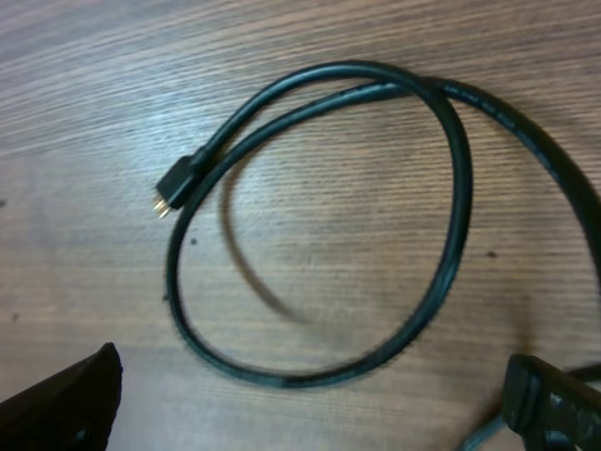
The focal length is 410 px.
How far in front of the end effector tip, along its axis, is the gold-tipped plug near (162, 207), in centimetres? Round it. Number only.
=> 10
For the next grasp on the gold-tipped plug near (162, 207), shift left or shift right?
=> left
